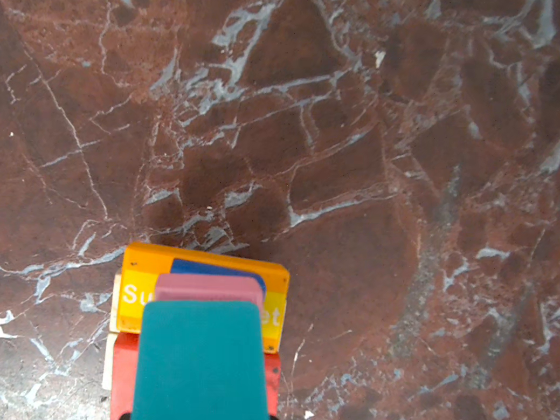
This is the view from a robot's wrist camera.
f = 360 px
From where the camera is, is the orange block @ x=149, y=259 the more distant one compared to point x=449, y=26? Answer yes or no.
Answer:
no
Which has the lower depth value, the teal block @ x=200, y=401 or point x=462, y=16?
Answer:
teal block @ x=200, y=401
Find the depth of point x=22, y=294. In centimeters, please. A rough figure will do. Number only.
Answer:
15
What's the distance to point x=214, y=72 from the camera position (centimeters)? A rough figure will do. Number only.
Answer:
16
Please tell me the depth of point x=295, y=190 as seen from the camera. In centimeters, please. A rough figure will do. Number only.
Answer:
17
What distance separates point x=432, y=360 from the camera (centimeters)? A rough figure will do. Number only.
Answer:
20
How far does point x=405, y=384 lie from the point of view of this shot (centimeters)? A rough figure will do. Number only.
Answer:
19
